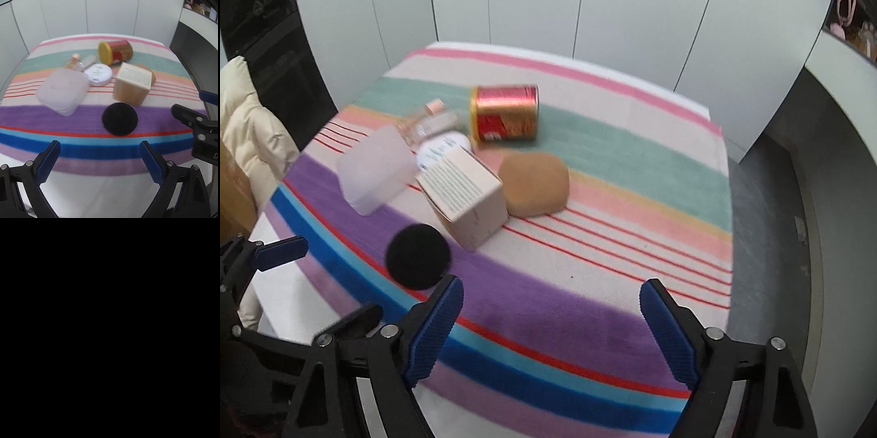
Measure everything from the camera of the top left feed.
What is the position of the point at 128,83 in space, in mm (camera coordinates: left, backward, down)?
(-27, -137, -35)

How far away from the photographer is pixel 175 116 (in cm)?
11.2

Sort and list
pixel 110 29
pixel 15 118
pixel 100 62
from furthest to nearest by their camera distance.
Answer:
1. pixel 110 29
2. pixel 100 62
3. pixel 15 118

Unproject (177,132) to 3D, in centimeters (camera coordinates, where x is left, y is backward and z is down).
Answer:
(-13.0, -15.8, 4.1)

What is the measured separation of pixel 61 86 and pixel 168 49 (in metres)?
0.431

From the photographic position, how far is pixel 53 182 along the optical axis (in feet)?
0.343

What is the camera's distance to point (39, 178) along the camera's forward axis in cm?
5.3

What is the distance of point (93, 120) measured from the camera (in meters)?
0.158

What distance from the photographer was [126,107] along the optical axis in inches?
6.37

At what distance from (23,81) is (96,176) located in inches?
10.87

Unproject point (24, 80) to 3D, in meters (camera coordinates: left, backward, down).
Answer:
(0.218, -0.194, -0.077)

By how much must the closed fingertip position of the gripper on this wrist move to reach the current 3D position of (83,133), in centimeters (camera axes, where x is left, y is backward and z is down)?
(2.5, -1.8, -0.4)

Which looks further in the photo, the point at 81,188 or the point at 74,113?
the point at 74,113

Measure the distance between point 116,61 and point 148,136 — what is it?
0.538 ft

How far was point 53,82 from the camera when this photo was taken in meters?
0.159

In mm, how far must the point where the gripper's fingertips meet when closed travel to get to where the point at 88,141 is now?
23

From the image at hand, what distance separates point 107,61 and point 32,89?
179 millimetres

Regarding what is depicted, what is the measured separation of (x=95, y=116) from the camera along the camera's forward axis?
6.38 inches

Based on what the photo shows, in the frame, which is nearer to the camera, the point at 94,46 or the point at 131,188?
the point at 131,188

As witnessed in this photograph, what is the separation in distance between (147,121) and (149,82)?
0.065 meters

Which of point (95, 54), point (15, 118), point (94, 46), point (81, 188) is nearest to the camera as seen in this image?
point (81, 188)

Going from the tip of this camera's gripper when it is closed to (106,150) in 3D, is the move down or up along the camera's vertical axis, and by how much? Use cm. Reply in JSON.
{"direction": "down", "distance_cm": 1.9}

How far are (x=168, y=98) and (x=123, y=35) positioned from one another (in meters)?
0.323

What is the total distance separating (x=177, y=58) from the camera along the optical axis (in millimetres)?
302

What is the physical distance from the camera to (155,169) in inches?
2.85

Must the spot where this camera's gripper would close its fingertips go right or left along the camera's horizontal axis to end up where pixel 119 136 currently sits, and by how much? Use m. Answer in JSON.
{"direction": "right", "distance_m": 0.029}

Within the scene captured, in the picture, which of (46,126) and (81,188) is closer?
(81,188)
